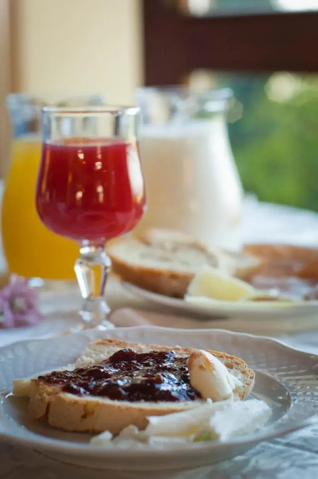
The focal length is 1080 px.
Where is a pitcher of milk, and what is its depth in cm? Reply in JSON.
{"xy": [190, 165], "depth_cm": 97.7}
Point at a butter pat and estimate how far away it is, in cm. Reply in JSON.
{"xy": [219, 285], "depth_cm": 76.6}
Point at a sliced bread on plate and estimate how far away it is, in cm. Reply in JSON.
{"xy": [118, 412], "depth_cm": 52.9}
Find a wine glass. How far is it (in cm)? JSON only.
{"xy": [91, 190], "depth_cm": 73.0}
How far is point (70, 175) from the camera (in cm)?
73.1
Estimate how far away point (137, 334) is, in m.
0.660
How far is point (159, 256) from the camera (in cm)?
85.8
